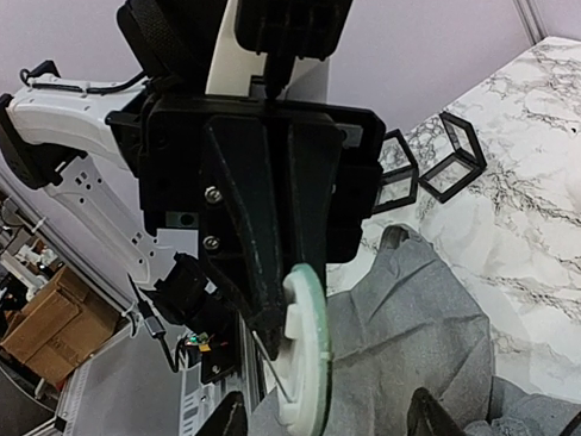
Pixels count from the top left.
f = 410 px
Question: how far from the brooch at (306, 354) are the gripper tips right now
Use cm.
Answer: 2.8 cm.

